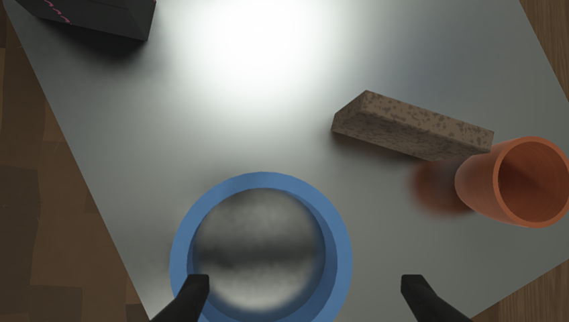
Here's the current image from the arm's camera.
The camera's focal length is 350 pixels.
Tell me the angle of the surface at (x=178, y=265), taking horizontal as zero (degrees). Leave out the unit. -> 0
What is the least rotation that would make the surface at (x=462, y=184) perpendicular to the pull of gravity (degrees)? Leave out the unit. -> 76
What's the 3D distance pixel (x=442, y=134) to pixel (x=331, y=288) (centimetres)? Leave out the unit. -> 9.4
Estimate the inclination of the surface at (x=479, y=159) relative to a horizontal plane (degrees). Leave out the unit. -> 83
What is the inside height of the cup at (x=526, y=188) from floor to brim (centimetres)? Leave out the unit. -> 4.0
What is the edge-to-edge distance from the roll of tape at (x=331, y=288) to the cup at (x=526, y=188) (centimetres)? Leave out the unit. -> 7.4
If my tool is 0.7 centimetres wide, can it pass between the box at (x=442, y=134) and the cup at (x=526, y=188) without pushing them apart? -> yes
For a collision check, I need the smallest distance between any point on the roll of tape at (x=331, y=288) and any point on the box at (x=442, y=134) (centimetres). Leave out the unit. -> 3.7
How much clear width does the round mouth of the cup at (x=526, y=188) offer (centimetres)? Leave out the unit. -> 4.1
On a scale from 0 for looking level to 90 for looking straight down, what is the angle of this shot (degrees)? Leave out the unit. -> 81
